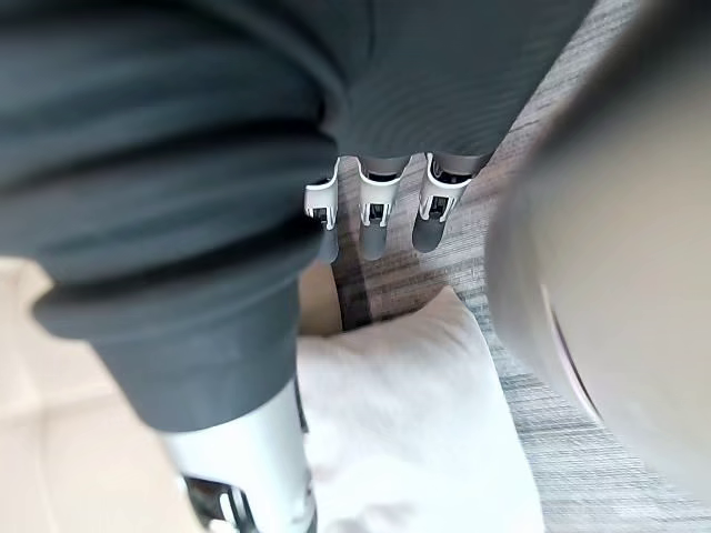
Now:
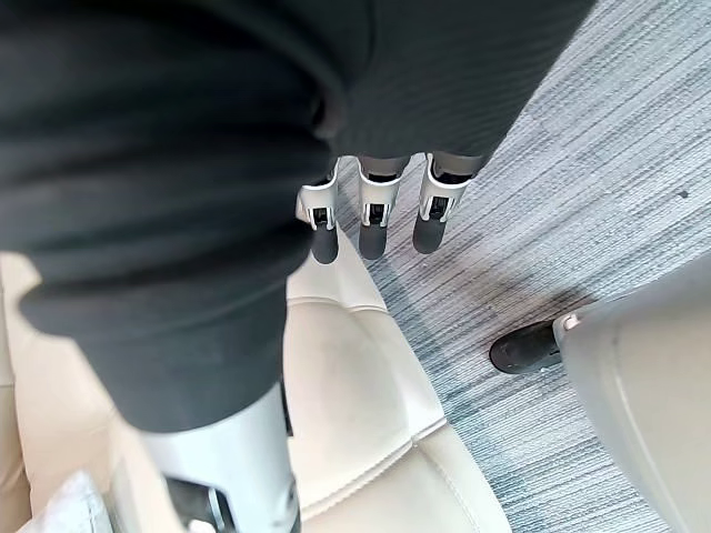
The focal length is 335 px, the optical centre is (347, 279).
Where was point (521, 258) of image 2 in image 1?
hidden
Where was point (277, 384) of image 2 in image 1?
on the gripper
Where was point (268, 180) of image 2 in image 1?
on the gripper
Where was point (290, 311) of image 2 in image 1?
hidden
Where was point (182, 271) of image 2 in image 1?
on the gripper
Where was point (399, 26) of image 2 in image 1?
on the gripper
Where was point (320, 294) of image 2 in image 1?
hidden
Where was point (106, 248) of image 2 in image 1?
on the gripper
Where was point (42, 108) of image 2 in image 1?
on the gripper
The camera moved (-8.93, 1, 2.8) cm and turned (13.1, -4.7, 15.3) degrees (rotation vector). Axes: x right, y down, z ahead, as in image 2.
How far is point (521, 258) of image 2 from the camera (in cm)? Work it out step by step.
Match in image 1: hidden, so can't triangulate
Depth by eye ≈ 54.2 cm
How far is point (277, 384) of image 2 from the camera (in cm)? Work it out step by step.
Match in image 1: it moves with the camera, so can't triangulate
Depth by eye ≈ 6.8 cm
